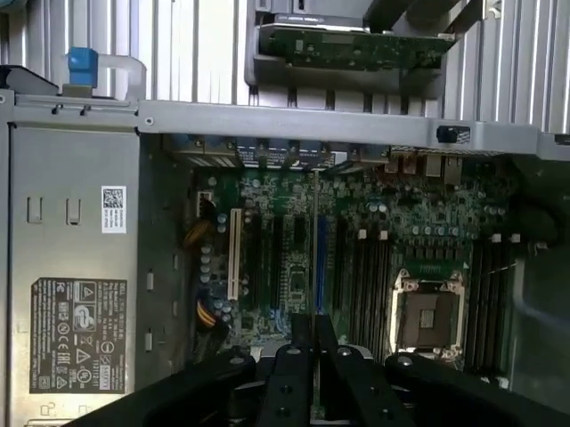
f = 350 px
(1) Distance of the motherboard at (419, 223) from the lens?
Solution: roughly 35.4 centimetres
(2) how far the point at (29, 132) from the point at (526, 154)
Solution: roughly 27.6 centimetres
(3) Determine the distance from the point at (43, 290) to the point at (29, 379).
Solution: roughly 5.1 centimetres
